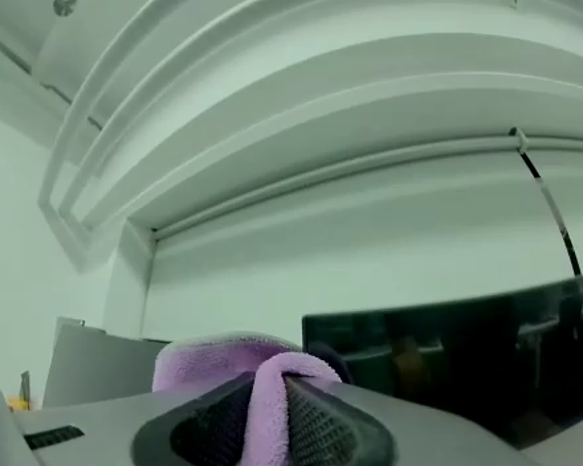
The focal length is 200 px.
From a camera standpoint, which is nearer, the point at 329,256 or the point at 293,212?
the point at 329,256

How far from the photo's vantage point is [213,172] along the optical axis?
76.6cm

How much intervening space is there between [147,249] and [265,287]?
0.837 meters

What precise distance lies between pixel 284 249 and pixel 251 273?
0.150 m

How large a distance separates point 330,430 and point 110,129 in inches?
48.16

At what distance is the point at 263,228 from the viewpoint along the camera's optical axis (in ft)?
2.565

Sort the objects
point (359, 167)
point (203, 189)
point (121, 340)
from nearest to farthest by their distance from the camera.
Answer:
point (121, 340), point (359, 167), point (203, 189)

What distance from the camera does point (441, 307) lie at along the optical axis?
0.104 m

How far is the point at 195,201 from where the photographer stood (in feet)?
2.942

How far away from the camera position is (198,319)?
0.698 meters

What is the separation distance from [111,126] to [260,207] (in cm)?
81.4

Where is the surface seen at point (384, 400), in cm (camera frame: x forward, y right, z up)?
(6.3, 4.2, -6.8)

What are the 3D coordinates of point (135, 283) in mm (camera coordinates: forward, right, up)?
(873, -844, -247)

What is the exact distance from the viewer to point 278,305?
0.608 metres

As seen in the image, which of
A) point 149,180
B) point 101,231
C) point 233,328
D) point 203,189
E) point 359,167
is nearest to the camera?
point 233,328

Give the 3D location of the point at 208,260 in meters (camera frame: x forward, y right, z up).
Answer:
(0.821, -0.361, -0.111)

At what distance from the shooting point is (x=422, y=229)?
1.830ft

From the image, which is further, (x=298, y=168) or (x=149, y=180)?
(x=149, y=180)

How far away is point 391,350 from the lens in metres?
0.103

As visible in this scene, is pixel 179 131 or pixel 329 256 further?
pixel 179 131

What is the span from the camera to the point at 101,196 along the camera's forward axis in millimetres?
1049

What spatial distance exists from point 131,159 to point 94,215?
706mm

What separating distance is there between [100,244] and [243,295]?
121.6cm
